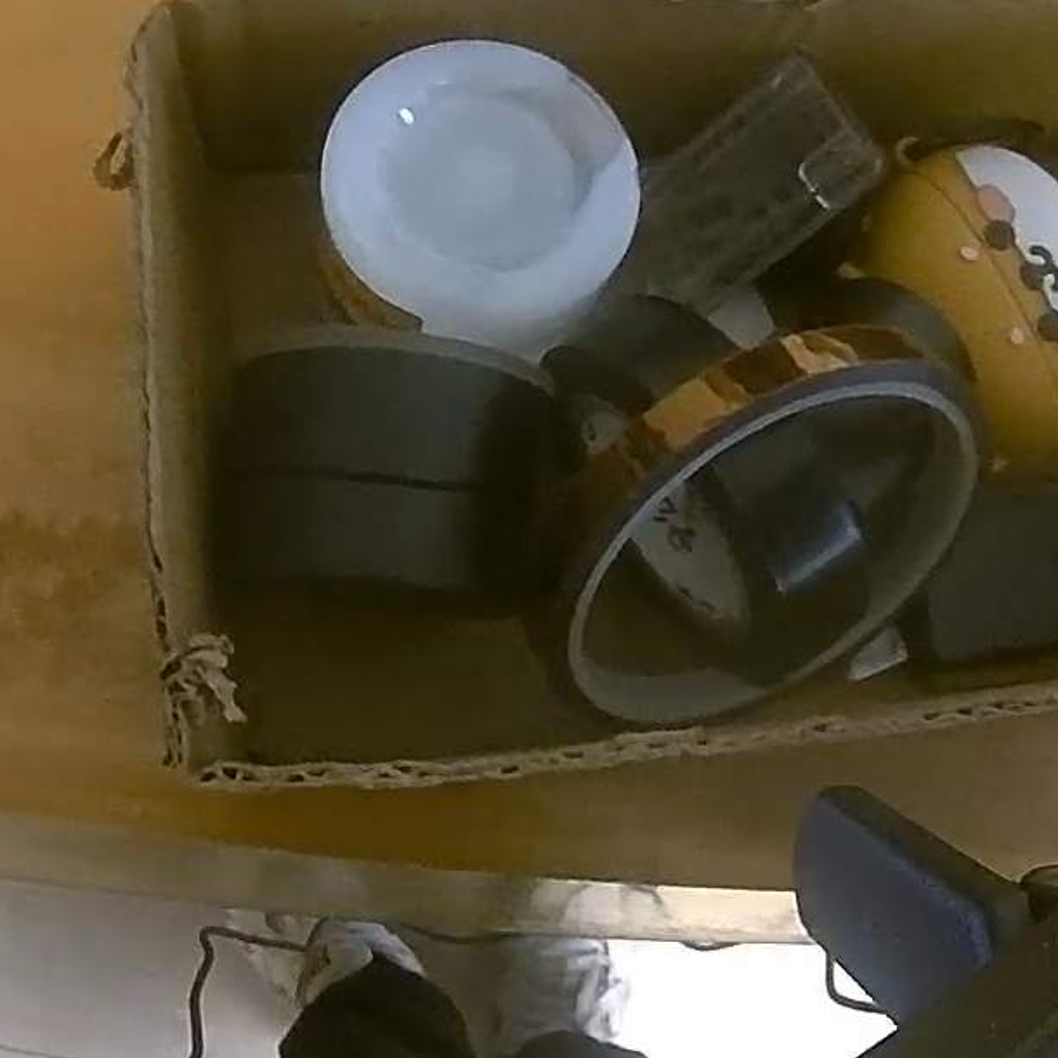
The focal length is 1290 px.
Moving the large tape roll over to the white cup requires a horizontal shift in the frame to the left.
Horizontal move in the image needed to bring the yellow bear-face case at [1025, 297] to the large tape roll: left.
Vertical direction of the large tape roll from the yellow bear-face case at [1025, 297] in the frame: down
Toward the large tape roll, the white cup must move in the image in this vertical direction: down.
